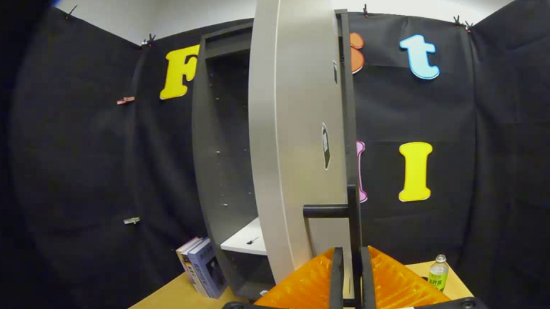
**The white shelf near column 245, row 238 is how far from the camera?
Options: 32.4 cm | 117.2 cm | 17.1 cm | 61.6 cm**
61.6 cm

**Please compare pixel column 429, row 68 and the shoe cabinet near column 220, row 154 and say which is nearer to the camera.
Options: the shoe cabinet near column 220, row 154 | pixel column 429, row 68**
the shoe cabinet near column 220, row 154

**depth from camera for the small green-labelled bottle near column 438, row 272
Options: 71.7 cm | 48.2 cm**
48.2 cm

